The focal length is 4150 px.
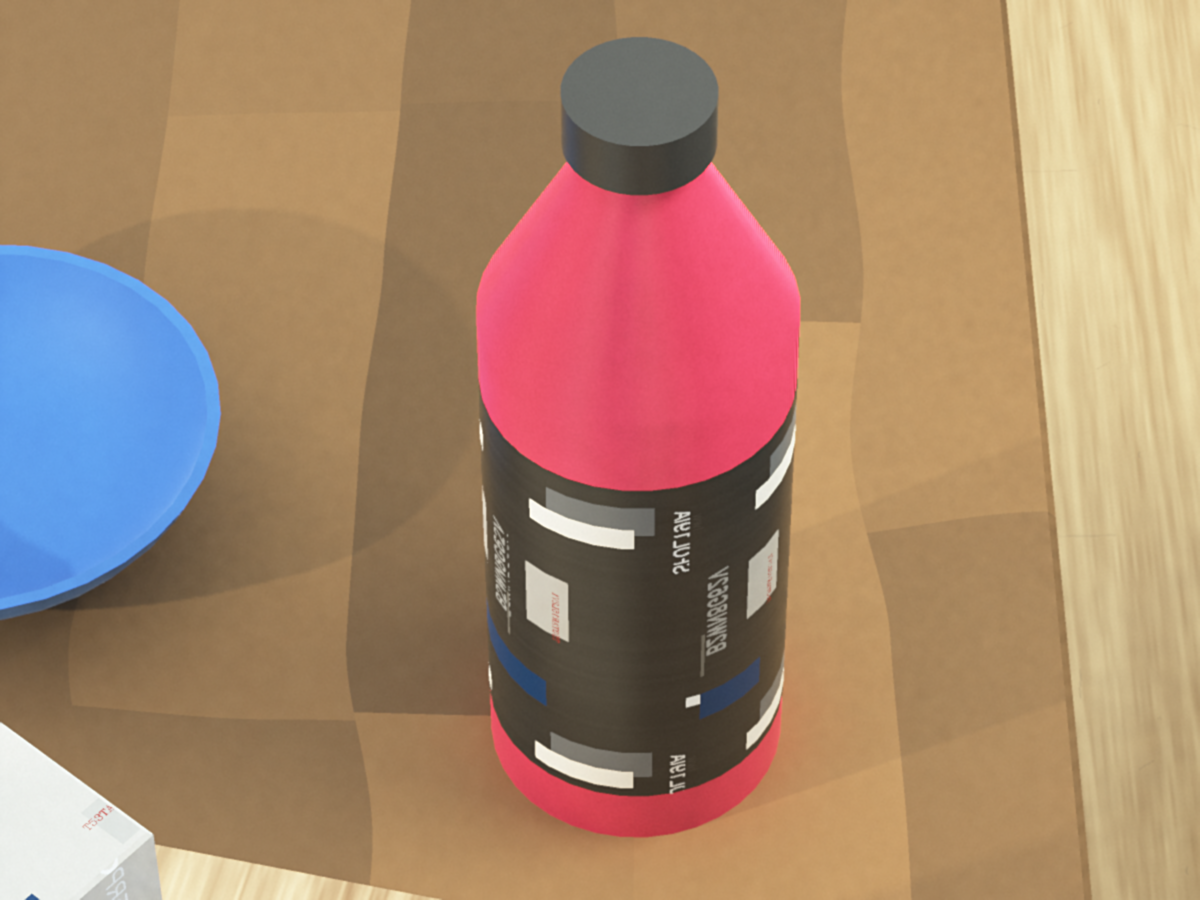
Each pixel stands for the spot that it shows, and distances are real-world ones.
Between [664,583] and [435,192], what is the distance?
22.4 centimetres

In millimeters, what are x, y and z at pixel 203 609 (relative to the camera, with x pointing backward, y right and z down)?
(-950, -91, 37)

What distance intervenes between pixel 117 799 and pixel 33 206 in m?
0.188

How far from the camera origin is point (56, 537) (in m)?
0.960

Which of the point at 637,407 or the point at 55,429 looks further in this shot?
the point at 55,429

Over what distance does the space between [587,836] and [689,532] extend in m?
0.103

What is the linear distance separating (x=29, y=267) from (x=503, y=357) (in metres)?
0.209

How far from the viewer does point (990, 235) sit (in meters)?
1.029

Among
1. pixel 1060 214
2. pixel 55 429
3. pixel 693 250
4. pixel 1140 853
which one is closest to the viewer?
pixel 693 250

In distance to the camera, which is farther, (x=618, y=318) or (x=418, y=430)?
(x=418, y=430)

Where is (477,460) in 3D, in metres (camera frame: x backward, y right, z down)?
(-0.980, -0.029, 0.002)

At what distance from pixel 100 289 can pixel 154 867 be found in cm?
30.3

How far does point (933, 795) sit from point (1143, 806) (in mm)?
990

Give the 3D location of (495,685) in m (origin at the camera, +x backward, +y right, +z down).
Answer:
(-0.903, -0.023, 0.051)

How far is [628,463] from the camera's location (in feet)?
2.673

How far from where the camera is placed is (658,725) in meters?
0.878

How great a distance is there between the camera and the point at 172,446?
0.964 m

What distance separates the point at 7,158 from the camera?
104.9 cm

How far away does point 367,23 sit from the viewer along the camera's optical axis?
1082 mm

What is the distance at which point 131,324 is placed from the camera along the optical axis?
0.981 metres

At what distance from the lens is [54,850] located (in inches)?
27.38

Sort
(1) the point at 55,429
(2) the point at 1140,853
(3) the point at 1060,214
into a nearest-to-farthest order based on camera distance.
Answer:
(1) the point at 55,429, (2) the point at 1140,853, (3) the point at 1060,214

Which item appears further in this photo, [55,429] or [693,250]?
[55,429]
